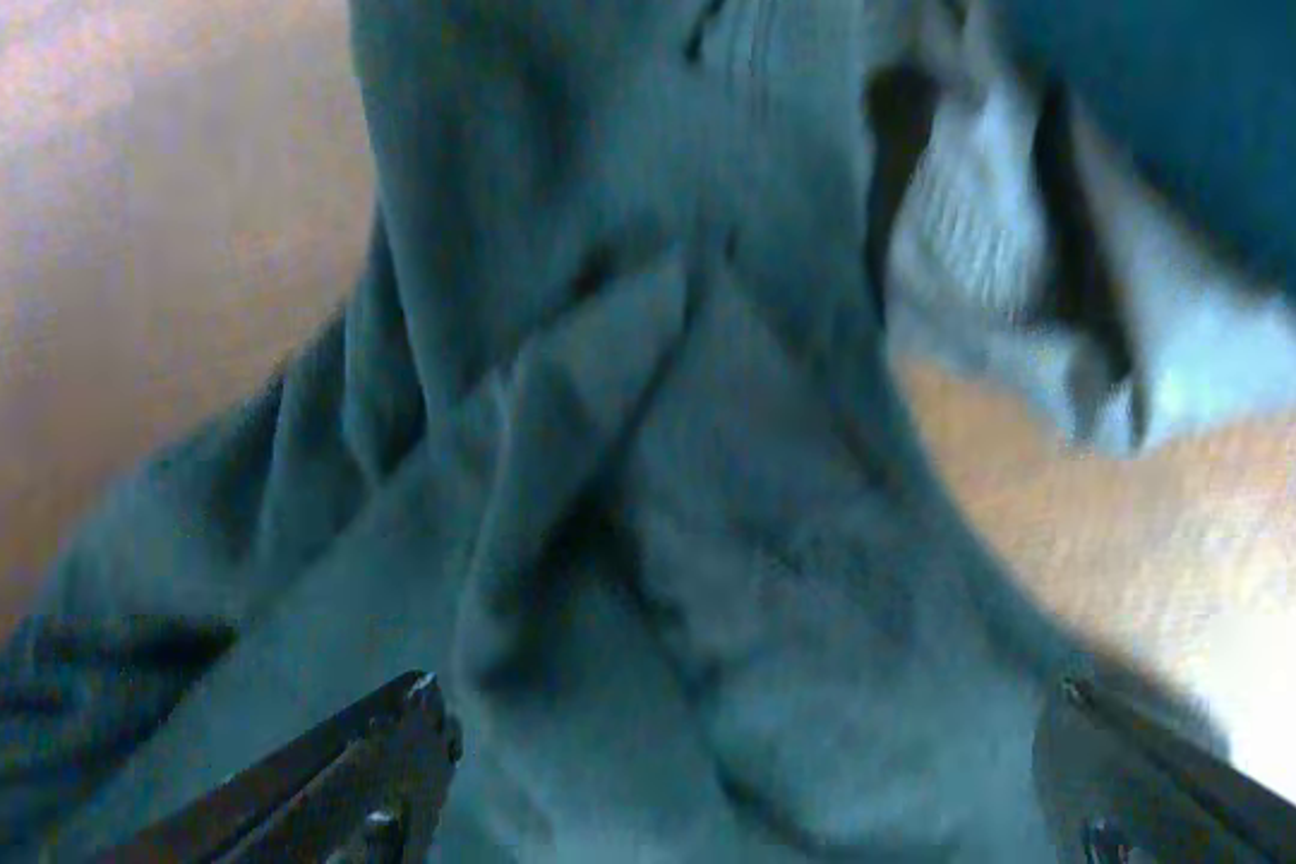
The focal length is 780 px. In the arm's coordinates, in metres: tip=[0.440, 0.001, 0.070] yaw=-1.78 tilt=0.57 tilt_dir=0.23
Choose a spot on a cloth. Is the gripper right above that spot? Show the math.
Cloth: pixel (735, 716)
Where the gripper would land: (836, 618)
Offset right in the picture: about -0.017 m
Offset up in the picture: about -0.017 m
Picture right, in the arm's axes = (cos(yaw), sin(yaw)) = (cos(-1.78), sin(-1.78)) = (-0.208, -0.978)
Picture up, in the arm's axes = (-sin(yaw), cos(yaw)) = (0.978, -0.208)
Move = offset right * picture right + offset up * picture up = -0.017 * (-0.208, -0.978) + (-0.017) * (0.978, -0.208) = (-0.013, 0.020) m
Goal = tip + move = (0.440, 0.001) + (-0.013, 0.020) = (0.427, 0.021) m
Length of the move = sqrt((-0.013)^2 + 0.020^2) = 0.024 m
Lined up (within 0.02 m)? 0.024 >= 0.02, so no
